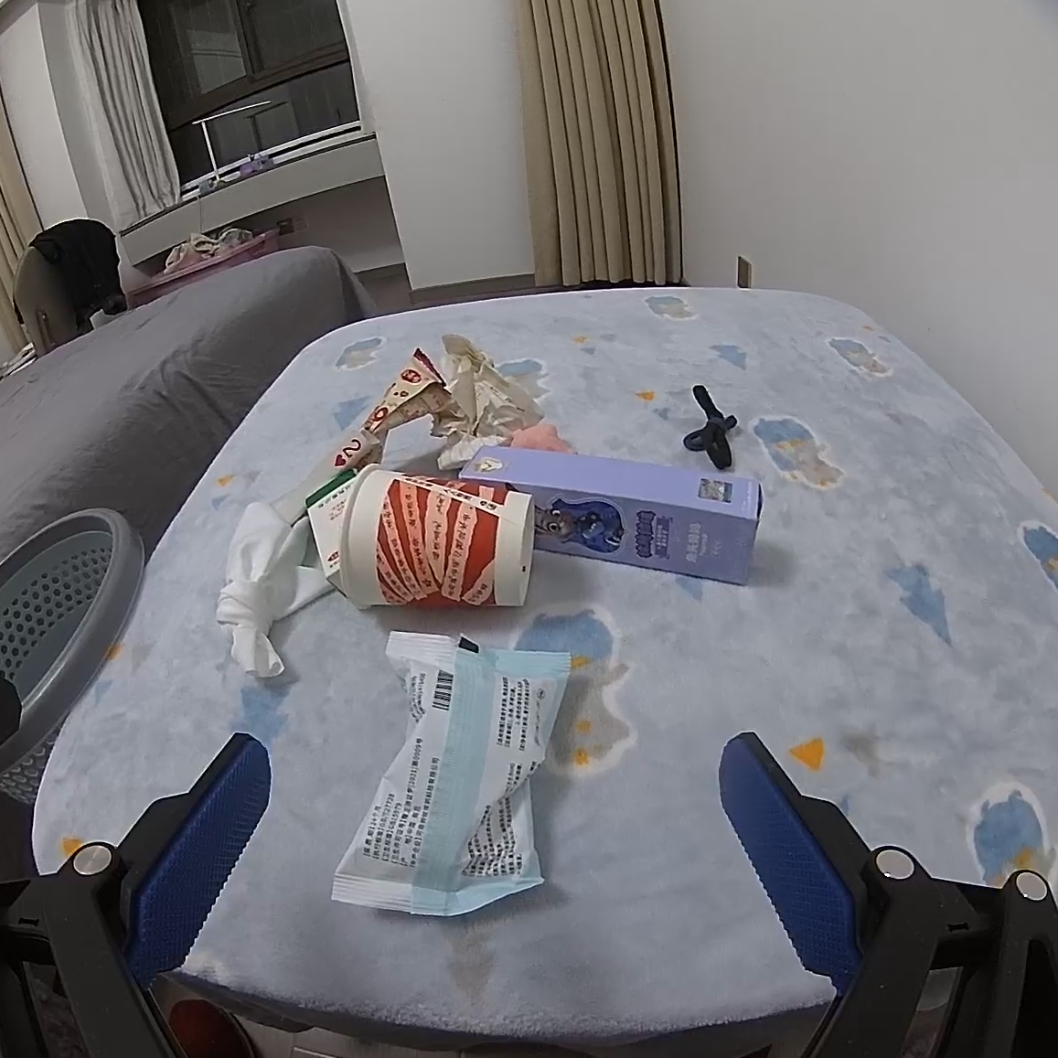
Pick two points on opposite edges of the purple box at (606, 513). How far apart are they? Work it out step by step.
Real size ≈ 5.2 cm
Edge pixels: (598, 559), (617, 459)
Apparent size = √((617 - 598)² + (559 - 459)²) = 102 px
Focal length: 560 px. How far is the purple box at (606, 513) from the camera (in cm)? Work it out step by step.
Distance = focal length · real size / apparent size = 560 · 5.2 / 102 = 28.5 cm
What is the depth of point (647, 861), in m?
0.19
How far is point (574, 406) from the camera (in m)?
0.41
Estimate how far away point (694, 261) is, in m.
1.57
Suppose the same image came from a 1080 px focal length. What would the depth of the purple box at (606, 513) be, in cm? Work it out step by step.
Distance = focal length · real size / apparent size = 1080 · 5.2 / 102 = 55.1 cm
